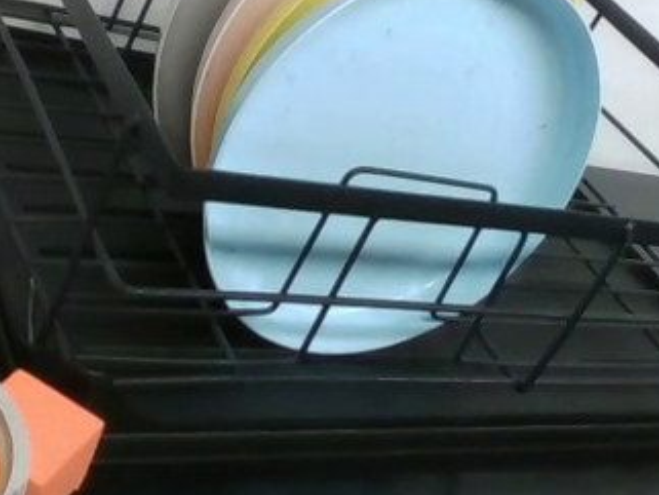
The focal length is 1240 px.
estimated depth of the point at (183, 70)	52.3 cm
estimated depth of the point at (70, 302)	50.8 cm
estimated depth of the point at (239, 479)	47.6 cm
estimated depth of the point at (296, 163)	54.2 cm
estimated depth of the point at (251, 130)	51.5 cm
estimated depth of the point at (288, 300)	49.8 cm
